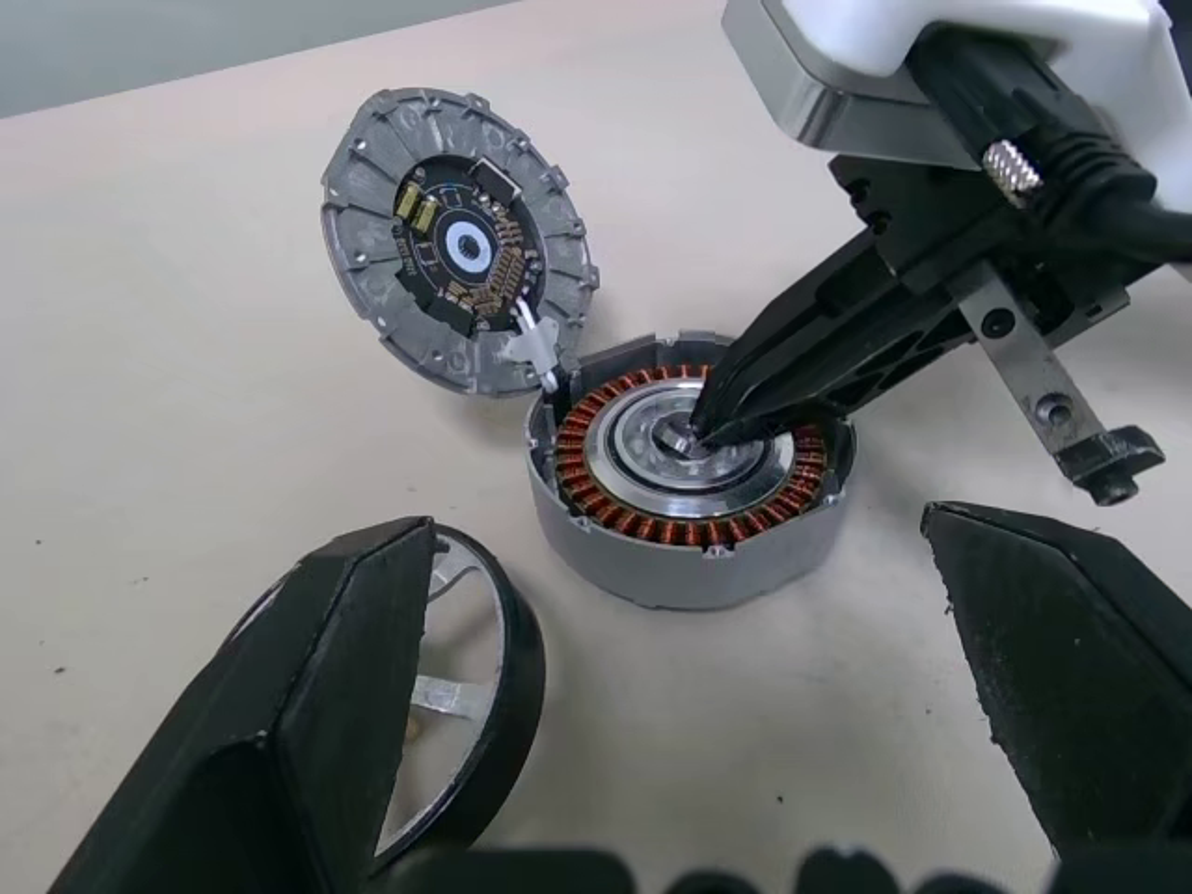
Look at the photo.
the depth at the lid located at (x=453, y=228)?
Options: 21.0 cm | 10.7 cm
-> 21.0 cm
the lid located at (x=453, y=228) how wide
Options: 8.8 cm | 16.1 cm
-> 8.8 cm
